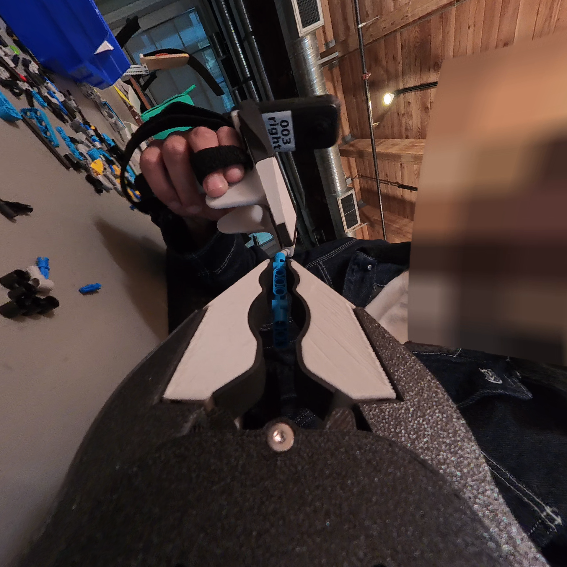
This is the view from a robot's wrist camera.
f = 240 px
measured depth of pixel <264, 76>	4.19 m.
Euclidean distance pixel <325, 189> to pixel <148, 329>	4.32 m.
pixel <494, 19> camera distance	1.90 m.
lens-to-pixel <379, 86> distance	3.08 m.
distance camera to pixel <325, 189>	4.12 m.
